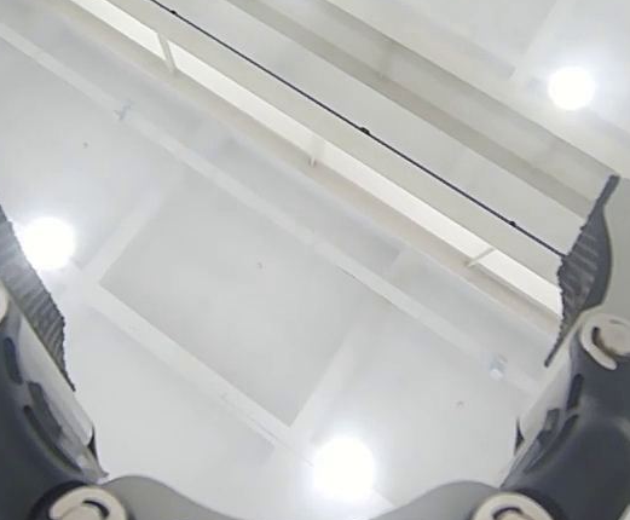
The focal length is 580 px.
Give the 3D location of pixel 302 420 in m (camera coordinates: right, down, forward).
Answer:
(-0.083, 1.043, 4.051)

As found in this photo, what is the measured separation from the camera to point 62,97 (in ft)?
14.316

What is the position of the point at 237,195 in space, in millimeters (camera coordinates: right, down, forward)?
(-569, -473, 4260)

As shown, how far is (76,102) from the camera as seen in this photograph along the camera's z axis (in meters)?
4.366

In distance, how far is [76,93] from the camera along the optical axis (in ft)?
14.343

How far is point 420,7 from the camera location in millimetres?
3901

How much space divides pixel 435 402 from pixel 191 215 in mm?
2134

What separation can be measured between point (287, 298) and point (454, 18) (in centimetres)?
231.3

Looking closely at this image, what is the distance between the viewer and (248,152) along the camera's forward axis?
14.289 feet

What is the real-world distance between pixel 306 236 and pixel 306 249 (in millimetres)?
97

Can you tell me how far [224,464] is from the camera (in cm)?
402.8

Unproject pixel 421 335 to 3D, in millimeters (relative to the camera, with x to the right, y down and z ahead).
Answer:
(735, 511, 4181)

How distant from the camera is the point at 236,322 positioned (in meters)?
4.206

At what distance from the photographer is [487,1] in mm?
3910

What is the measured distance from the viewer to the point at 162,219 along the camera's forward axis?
426.4cm
